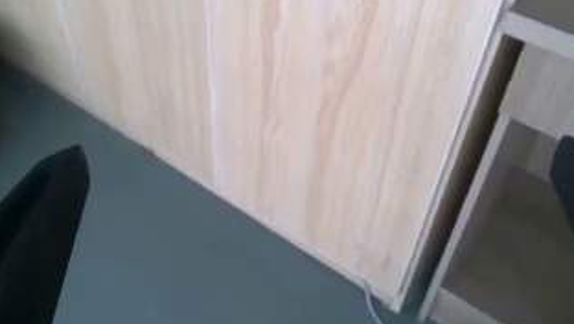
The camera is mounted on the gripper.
Prompt: What's the z-distance of the point at [168, 124] from the camera? Use inches.
Response: Close to 48 in.

Prompt: Ranking the point at [459, 105] and the point at [126, 170] by distance from the camera, which comes out farther?
Response: The point at [126, 170] sits farther back.

Prompt: How far does the point at [473, 192] lie from the point of view of this shot? Use inches.
Response: Roughly 36 in from the viewpoint.

